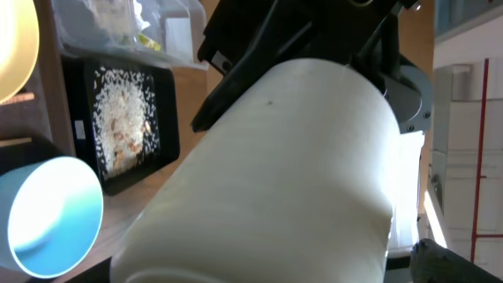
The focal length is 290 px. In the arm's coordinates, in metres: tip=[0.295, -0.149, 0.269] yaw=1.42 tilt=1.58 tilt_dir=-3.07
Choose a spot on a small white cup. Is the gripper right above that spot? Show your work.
Small white cup: pixel (51, 200)
Going straight down, the gripper lands: left of the picture
Offset right in the picture ≈ 0.063 m
Offset up in the picture ≈ 0.224 m
Picture right, in the arm's axes = (cos(yaw), sin(yaw)) = (cos(1.42), sin(1.42)) = (0.150, 0.989)
Picture up, in the arm's axes = (-sin(yaw), cos(yaw)) = (-0.989, 0.150)
Move = offset right × picture right + offset up × picture up = 0.063 × (0.150, 0.989) + 0.224 × (-0.989, 0.150) = (-0.212, 0.096) m
New position = tip + move = (0.295, -0.149) + (-0.212, 0.096) = (0.083, -0.053) m
Distance to move = √((-0.212)² + 0.096²) = 0.233 m
Lined up (within 0.02 m)? 0.233 ≥ 0.02, so no
